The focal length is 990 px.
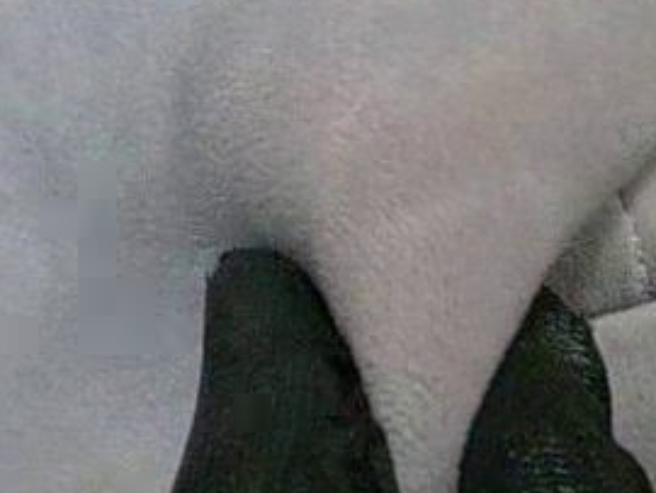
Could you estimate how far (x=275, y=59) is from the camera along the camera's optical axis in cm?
9.0

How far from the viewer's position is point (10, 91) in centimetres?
13.9

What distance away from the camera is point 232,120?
0.305 feet

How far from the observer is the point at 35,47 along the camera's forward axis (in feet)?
0.435

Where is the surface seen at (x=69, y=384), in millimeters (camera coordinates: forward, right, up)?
(131, -34, -19)

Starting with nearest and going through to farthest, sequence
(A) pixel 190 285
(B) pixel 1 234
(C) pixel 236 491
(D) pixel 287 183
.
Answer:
1. (C) pixel 236 491
2. (D) pixel 287 183
3. (A) pixel 190 285
4. (B) pixel 1 234

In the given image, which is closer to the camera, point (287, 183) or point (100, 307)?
point (287, 183)

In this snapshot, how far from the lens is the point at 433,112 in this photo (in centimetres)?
8.1

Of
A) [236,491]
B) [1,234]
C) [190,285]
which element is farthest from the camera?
[1,234]

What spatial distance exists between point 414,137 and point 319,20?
17 mm

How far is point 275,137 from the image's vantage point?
8.7 cm

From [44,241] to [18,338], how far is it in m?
0.017

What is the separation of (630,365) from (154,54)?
0.060m

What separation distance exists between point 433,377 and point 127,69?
0.196 feet

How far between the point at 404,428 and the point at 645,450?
0.023 m

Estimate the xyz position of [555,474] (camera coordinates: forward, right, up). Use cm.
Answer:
(6.6, 1.5, -1.5)

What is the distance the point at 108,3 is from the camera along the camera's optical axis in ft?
0.389

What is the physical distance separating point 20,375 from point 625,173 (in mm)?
91

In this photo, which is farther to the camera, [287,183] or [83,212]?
[83,212]

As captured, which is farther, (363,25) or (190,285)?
(190,285)

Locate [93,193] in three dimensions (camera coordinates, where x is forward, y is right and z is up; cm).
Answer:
(12.0, -2.9, 0.6)

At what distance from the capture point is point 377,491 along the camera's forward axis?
0.062 meters

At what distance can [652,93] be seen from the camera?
9.1 centimetres
